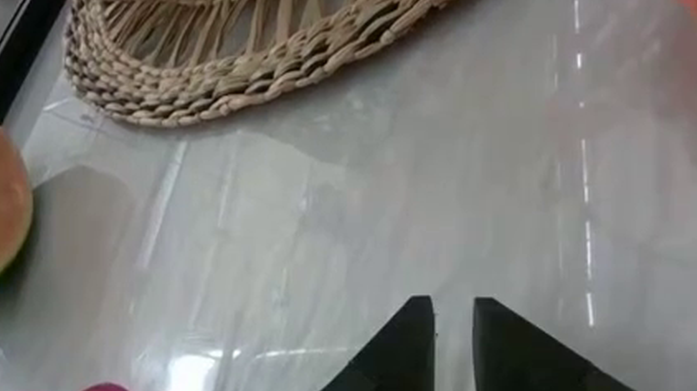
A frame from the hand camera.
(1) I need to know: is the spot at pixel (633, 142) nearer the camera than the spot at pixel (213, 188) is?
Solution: yes
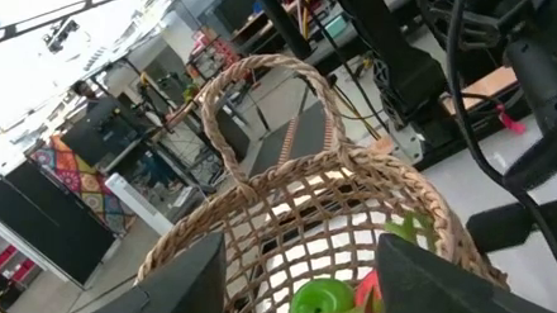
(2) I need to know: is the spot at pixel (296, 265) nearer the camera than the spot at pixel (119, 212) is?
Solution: yes
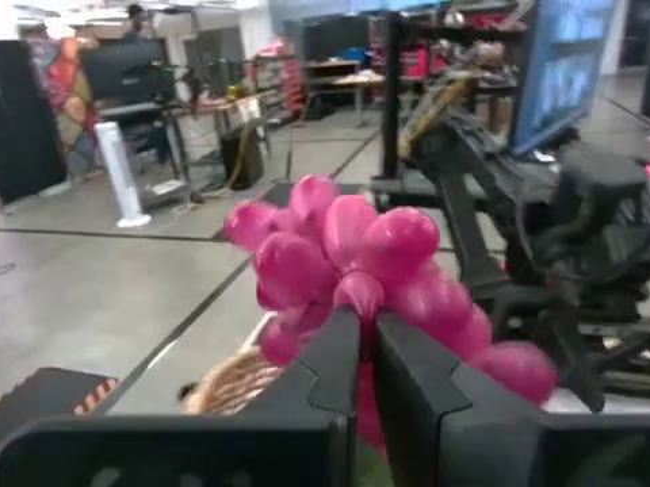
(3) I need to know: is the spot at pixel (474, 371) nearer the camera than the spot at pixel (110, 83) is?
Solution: yes
